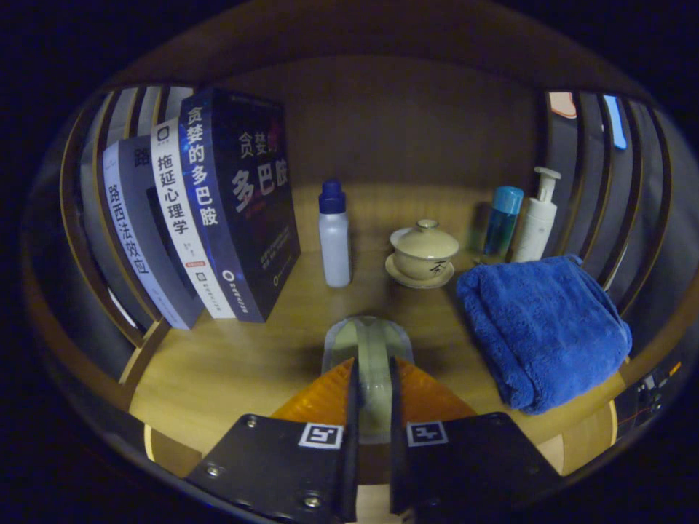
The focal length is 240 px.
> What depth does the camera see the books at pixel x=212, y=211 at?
17.0cm
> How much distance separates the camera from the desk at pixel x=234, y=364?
19.0cm
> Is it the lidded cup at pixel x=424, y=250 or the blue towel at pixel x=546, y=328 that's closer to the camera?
the blue towel
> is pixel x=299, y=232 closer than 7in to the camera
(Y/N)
N
